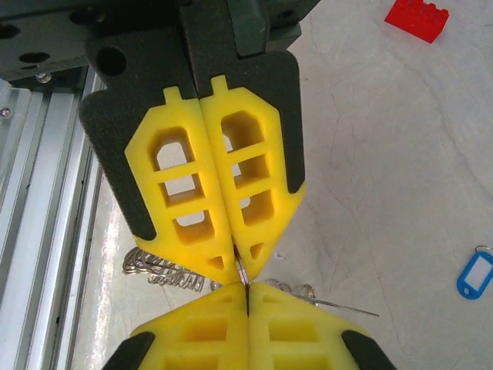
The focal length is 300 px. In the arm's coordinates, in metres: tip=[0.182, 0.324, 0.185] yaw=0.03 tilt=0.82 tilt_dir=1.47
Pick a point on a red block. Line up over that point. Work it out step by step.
Red block: at (420, 18)
Spot straight below the gripper: (219, 298)
Error right in the picture ~ 0.228 m
Error up in the picture ~ 0.303 m
Picture right, in the arm's axes = (cos(yaw), sin(yaw)) = (cos(0.03), sin(0.03)) = (1.000, 0.030)
Picture up, in the arm's axes = (-sin(yaw), cos(yaw)) = (-0.030, 1.000)
Move = error right * picture right + error up * picture up = 0.228 * (1.000, 0.030) + 0.303 * (-0.030, 1.000) = (0.219, 0.310) m
Goal = tip + move = (0.182, 0.324) + (0.219, 0.310) = (0.401, 0.634) m
Distance to move = sqrt(0.219**2 + 0.310**2) = 0.380 m
Already lined up (within 0.02 m)? 0.380 >= 0.02, so no
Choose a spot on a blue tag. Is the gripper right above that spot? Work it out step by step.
Blue tag: at (476, 275)
Spot straight below the gripper: (219, 298)
Error right in the picture ~ 0.233 m
Error up in the picture ~ 0.016 m
Picture right, in the arm's axes = (cos(yaw), sin(yaw)) = (cos(0.03), sin(0.03)) = (1.000, 0.030)
Picture up, in the arm's axes = (-sin(yaw), cos(yaw)) = (-0.030, 1.000)
Move = error right * picture right + error up * picture up = 0.233 * (1.000, 0.030) + 0.016 * (-0.030, 1.000) = (0.233, 0.023) m
Goal = tip + move = (0.182, 0.324) + (0.233, 0.023) = (0.415, 0.347) m
Distance to move = sqrt(0.233**2 + 0.023**2) = 0.234 m
Lined up (within 0.02 m)? 0.234 >= 0.02, so no
